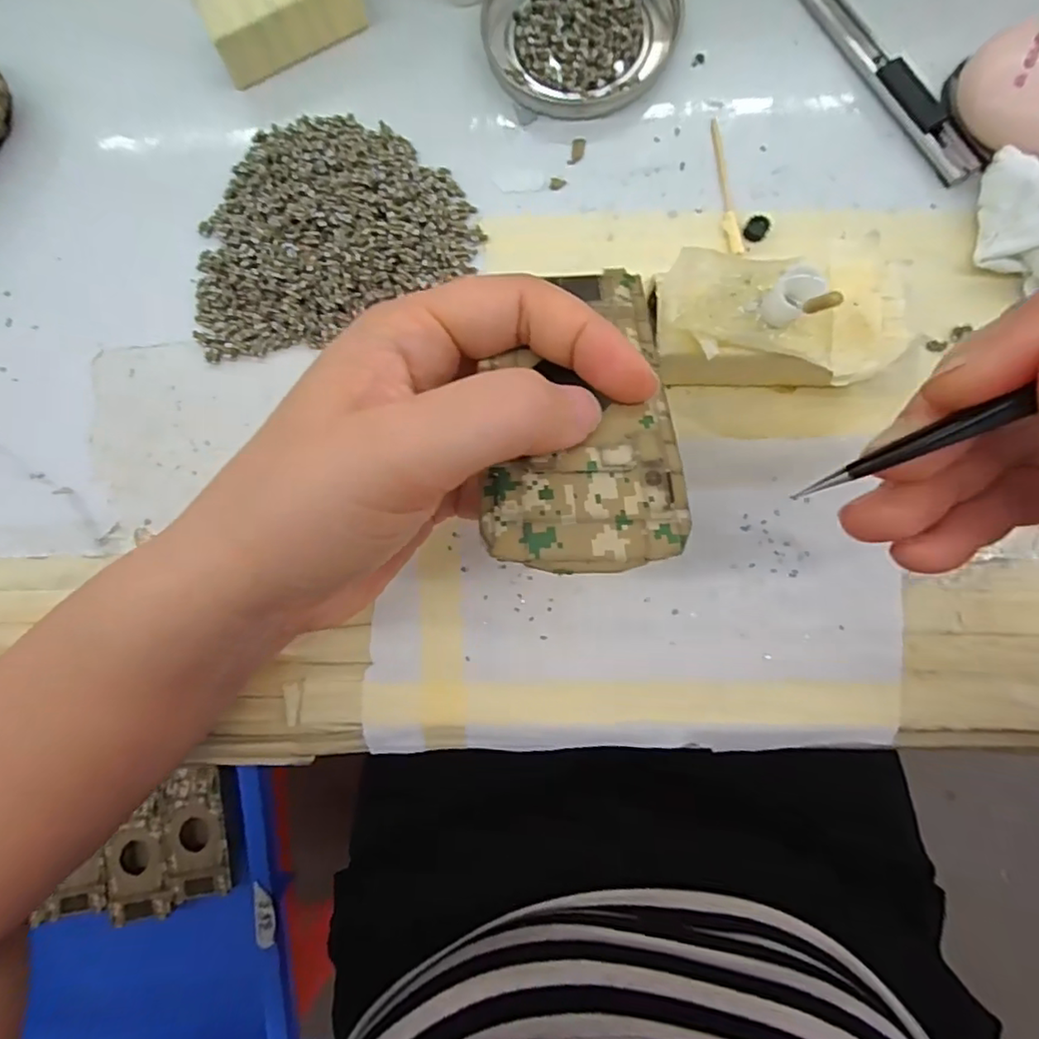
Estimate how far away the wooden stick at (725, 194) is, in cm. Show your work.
Edges: (711, 120), (740, 254)
Actual span ≈ 5.4 cm
Span in the image = √((740 - 711)² + (254 - 120)²) = 137 px
Focal length ≈ 610 px
Distance = focal length × actual span / span in the image = 610 × 5.4 / 137 = 24.0 cm
